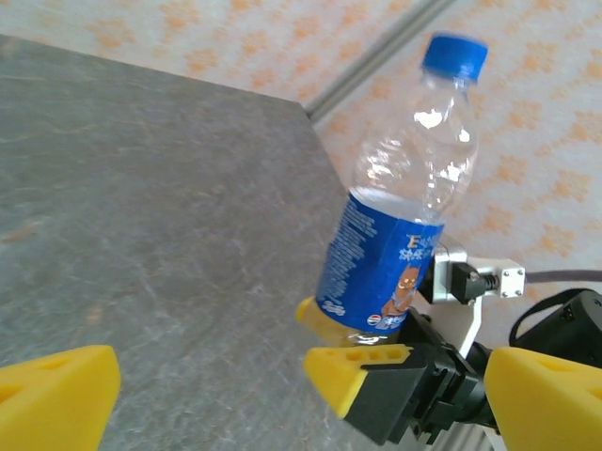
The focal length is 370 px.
How far away does the bottle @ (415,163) sit from the point where this was shot? I need it in cm. Round it. Tell me briefly.
Answer:
About 19 centimetres from the camera.
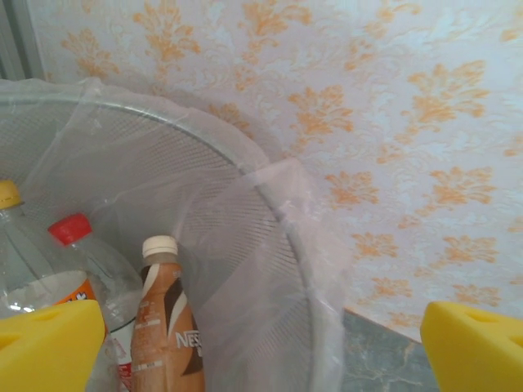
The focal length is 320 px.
How far away does the tan bottle sit from the point where this was shot? I need it in cm. Round it. Tell me briefly.
Answer:
About 25 centimetres from the camera.
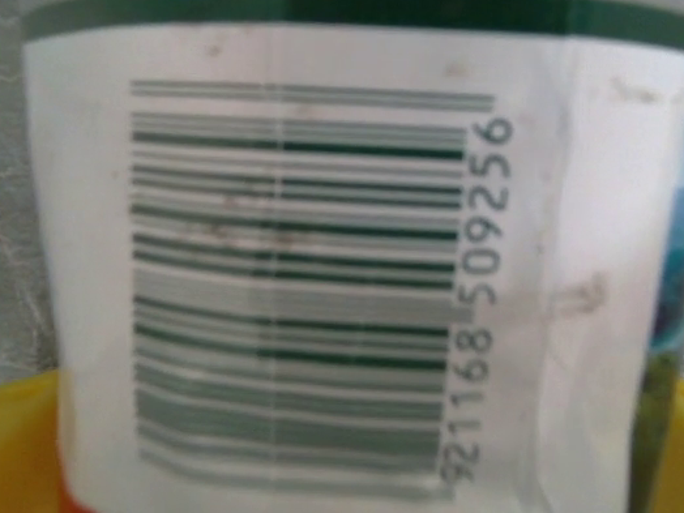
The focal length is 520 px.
How far away does the bottle sit from the point where this was shot? I need it in cm. Round it. Tell me briefly.
Answer:
About 5 centimetres from the camera.
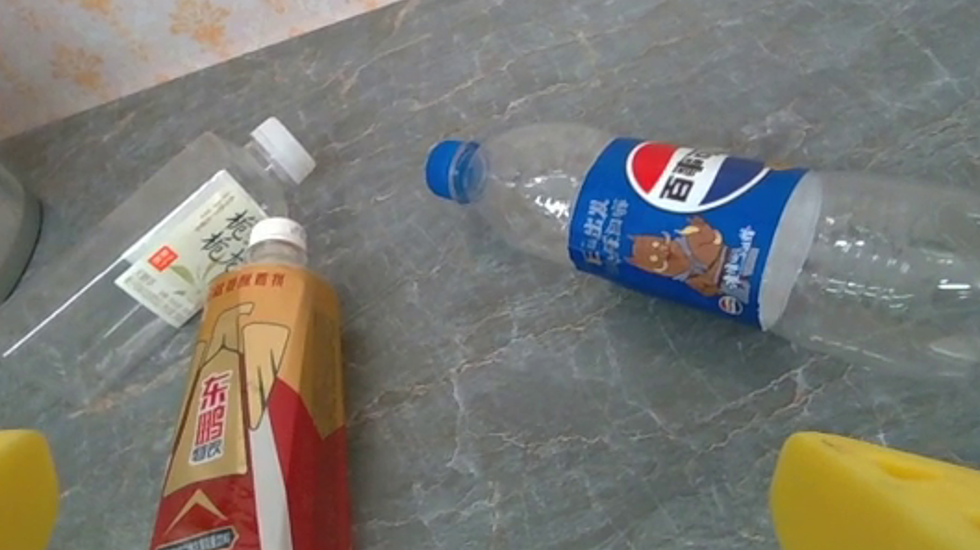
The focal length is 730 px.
How far away does the blue-labelled bottle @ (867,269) sit from the point where this was shot? I need it in cm. Round it. Tell me briefly.
Answer:
About 23 centimetres from the camera.
